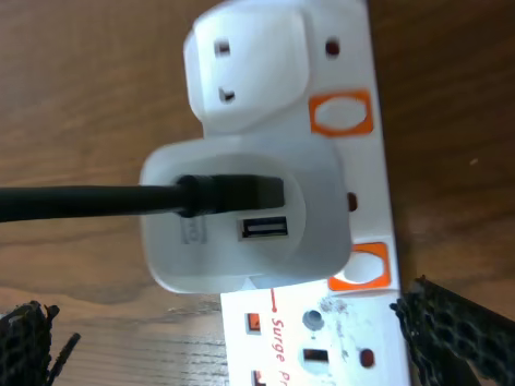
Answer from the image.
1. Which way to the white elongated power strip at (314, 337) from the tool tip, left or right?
right
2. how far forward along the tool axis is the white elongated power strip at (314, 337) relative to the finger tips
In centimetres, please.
roughly 2.4 centimetres
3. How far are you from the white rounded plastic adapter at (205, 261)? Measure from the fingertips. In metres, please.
roughly 0.021 metres
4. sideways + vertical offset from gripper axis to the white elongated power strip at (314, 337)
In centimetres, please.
right: 3.7 centimetres and down: 2.9 centimetres
